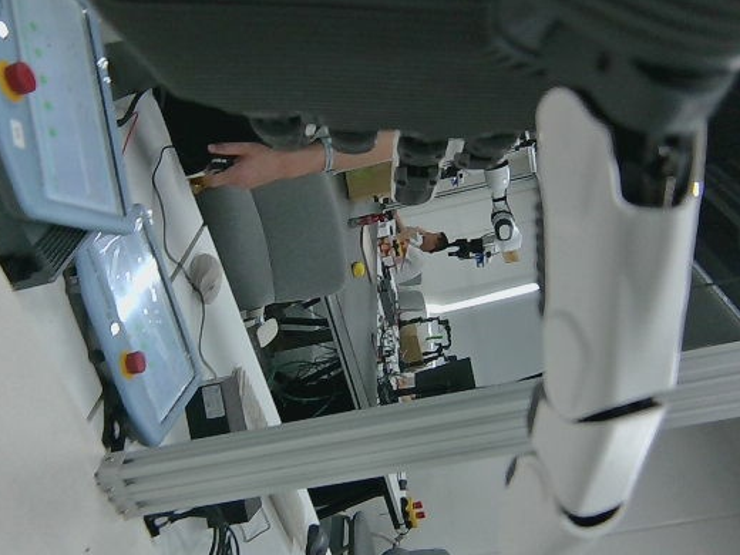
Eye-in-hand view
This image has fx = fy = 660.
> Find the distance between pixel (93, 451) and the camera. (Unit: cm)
65.0cm
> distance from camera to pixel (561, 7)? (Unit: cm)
6.8cm
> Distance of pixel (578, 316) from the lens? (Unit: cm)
14.1cm
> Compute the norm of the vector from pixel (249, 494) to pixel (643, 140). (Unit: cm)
63.5cm
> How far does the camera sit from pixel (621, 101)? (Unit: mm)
81mm
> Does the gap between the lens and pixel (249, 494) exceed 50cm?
yes
